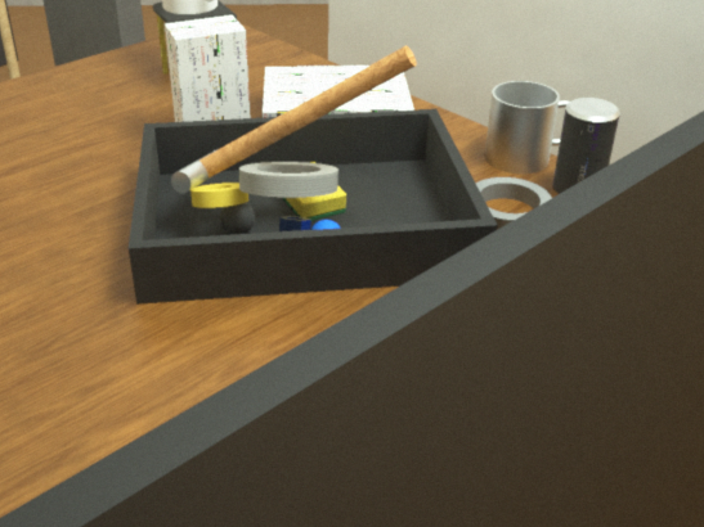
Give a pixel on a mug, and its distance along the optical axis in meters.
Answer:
(521,127), 1.160 meters

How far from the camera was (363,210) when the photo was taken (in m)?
1.11

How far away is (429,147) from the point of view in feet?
3.91

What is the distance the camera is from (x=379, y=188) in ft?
3.79

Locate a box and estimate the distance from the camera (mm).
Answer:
(209, 70), 1180 mm

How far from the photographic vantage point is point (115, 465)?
28.7 centimetres

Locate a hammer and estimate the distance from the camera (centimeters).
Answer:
[295,118], 98.9 centimeters

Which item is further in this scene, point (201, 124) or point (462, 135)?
point (462, 135)

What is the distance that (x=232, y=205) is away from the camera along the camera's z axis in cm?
100.9

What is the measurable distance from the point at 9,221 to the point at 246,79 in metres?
0.38

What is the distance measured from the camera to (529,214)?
1.384 ft

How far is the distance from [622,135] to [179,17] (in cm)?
76.9

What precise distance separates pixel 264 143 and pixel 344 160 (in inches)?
8.31

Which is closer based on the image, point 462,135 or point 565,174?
point 565,174

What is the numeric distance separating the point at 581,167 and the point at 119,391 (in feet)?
2.09

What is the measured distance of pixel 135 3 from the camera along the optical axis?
231.2 cm

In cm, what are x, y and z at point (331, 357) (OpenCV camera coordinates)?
(-0.8, 3.6, 33.3)

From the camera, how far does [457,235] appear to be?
953 mm

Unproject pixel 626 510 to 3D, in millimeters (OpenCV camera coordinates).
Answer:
(224, 202, 720)

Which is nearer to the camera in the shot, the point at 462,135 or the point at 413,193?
the point at 413,193

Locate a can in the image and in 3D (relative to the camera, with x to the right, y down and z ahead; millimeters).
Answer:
(584, 140), at (291, -154, 1087)
